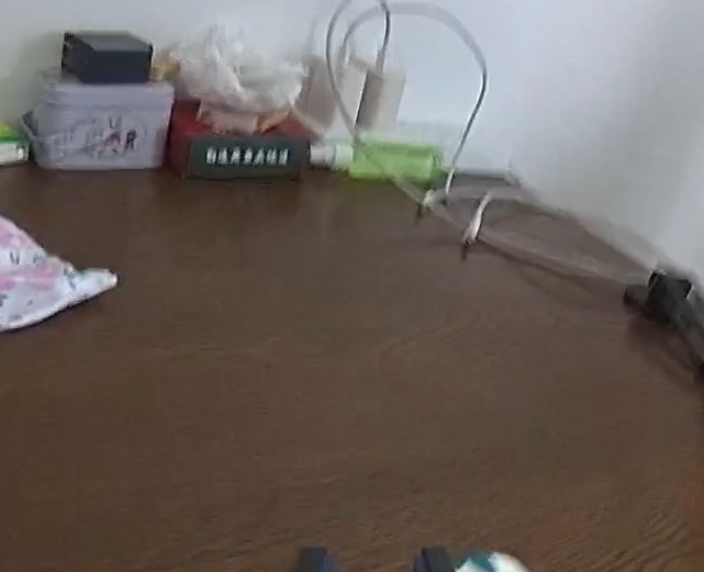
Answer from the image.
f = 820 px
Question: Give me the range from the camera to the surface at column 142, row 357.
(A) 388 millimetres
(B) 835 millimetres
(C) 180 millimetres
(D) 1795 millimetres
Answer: (A)

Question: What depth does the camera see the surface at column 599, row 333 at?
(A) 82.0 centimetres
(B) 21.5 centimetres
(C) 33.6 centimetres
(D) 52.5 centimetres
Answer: (D)

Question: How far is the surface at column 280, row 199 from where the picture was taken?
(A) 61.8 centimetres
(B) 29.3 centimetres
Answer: (A)

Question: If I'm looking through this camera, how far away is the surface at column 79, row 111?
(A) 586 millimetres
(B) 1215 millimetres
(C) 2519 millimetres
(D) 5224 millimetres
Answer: (A)

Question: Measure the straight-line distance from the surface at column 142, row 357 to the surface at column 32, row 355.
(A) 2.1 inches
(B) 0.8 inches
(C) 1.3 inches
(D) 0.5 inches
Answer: (A)

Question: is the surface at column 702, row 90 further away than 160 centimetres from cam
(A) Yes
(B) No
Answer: (B)

